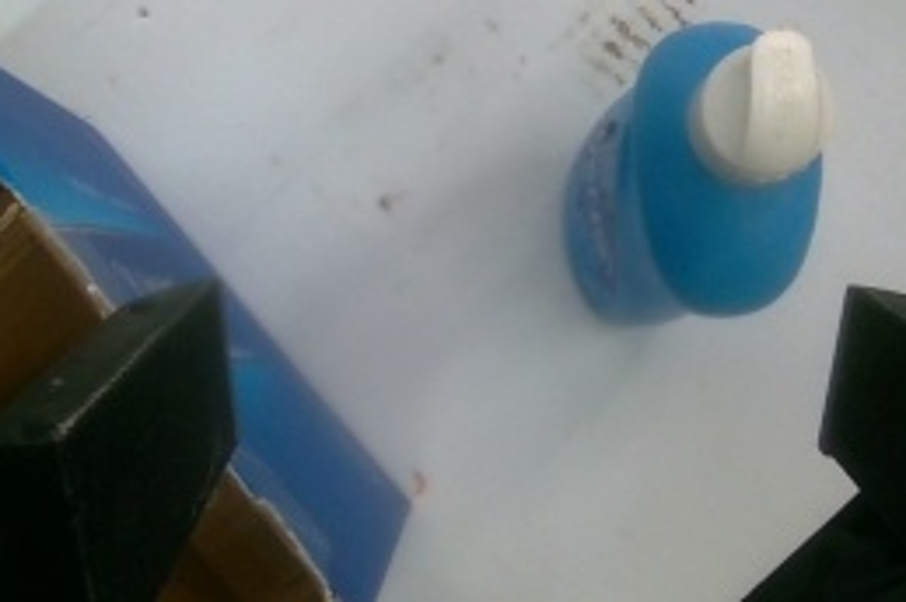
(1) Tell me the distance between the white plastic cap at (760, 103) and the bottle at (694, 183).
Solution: 1 inch
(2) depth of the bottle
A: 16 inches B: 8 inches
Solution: B
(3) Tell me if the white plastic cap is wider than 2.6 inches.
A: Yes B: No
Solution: B
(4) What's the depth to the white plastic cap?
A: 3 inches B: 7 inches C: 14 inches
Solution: B
